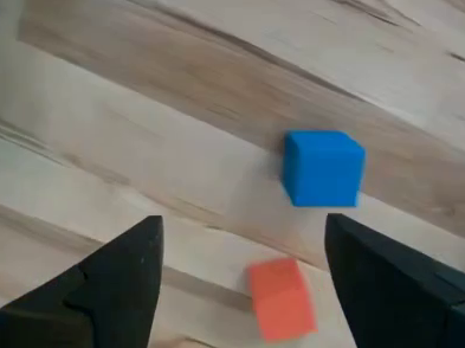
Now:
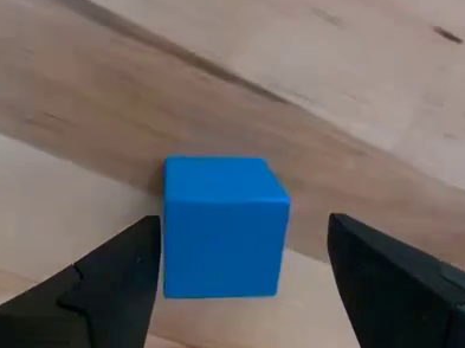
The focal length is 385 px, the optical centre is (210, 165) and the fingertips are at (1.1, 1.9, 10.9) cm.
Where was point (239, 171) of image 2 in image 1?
[333, 137]
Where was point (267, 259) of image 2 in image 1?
[350, 186]
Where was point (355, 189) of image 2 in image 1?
[401, 151]
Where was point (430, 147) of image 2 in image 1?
[448, 125]
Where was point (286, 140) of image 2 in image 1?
[358, 121]
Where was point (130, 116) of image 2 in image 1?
[266, 107]
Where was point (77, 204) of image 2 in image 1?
[231, 159]
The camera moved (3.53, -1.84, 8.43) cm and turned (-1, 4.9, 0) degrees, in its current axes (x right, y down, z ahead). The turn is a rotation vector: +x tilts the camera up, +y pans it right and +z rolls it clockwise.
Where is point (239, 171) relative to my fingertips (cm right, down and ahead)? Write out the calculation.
Match in image 1: (333, 137)
Lens distortion: small
Without the rotation = (333, 137) rotated by (1, -4.9, 0) degrees = (298, 131)
Disparity in x = 298 - 239 = 59 px
Pixels from centre = 298 - 210 = 88 px
Depth = (focal length × move right - pixels from centre × move ahead) / disparity = (385 × 3.53 - 88 × 8.43) / 59 = (1359.05 - 741.84) / 59 = 617.21 / 59 = 10.5 cm
Right of the camera = (x - centre x) × depth / focal length = (239 - 210) × 10.5 / 385 = 0.8 cm
Down from the camera = (y - centre y) × depth / focal length = (171 - 165) × 10.5 / 385 = 0.2 cm
Offset = (right, down, depth) - fingertips = (0.8, 0.2, 10.5) - (1.1, 1.9, 10.9) = (-0.3, -1.7, -0.4) cm
Is that point where the fingertips would close? maybe
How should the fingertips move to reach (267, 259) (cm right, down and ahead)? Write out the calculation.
Match in image 1: (350, 186)
Lens distortion: small
Without the rotation = (350, 186) rotated by (1, -4.9, 0) degrees = (314, 179)
Disparity in y = 179 - 259 = -80 px
Pixels from centre = 179 - 165 = 14 px
Depth = (focal length × move down - pixels from centre × move ahead) / disparity = (385 × (-1.84) - 14 × 8.43) / (-80) = (-708.4 - 118.02) / (-80) = -826.42 / (-80) = 10.3 cm
Right of the camera = (x - centre x) × depth / focal length = (267 - 210) × 10.3 / 385 = 1.5 cm
Down from the camera = (y - centre y) × depth / focal length = (259 - 165) × 10.3 / 385 = 2.5 cm
Offset = (right, down, depth) - fingertips = (1.5, 2.5, 10.3) - (1.1, 1.9, 10.9) = (0.4, 0.6, -0.6) cm
Is that point where the fingertips would close? yes
